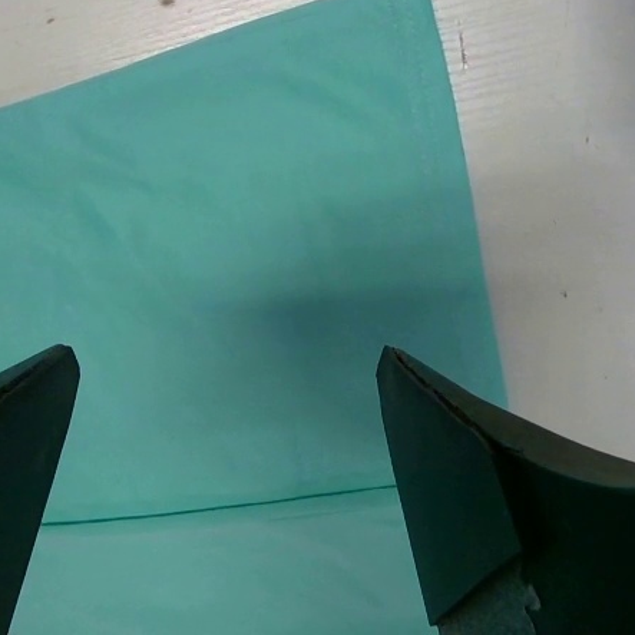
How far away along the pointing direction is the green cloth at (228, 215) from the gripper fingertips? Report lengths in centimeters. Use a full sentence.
The forward distance from the fingertips along the gripper's pointing direction to the green cloth at (228, 215) is 11.4 cm.

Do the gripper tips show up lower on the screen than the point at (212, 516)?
No.

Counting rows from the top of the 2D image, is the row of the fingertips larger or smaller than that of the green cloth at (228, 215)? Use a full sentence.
The row number is larger for the fingertips.

